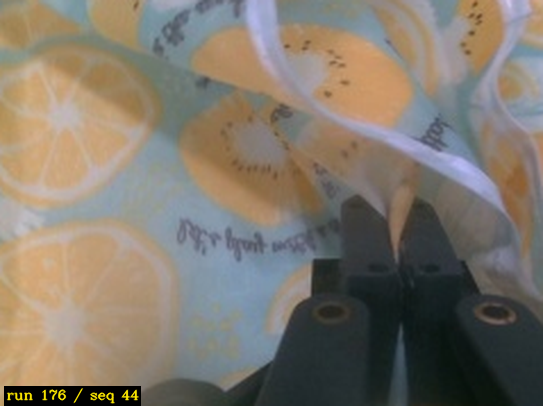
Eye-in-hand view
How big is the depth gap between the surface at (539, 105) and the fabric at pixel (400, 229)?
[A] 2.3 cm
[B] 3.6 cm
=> [B]
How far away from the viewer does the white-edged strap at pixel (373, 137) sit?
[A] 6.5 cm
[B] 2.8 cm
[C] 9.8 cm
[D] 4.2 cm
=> [C]
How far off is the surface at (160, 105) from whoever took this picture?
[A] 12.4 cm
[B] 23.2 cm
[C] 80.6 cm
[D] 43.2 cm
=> [A]
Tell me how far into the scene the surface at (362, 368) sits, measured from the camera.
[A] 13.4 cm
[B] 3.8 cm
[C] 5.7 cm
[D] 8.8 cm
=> [C]
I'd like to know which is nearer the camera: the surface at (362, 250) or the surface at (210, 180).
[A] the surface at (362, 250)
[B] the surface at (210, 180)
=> [A]
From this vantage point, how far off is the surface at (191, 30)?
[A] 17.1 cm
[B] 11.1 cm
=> [B]
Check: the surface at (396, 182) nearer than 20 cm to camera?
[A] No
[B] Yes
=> [B]
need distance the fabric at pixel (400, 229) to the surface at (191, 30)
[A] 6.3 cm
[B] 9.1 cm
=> [A]
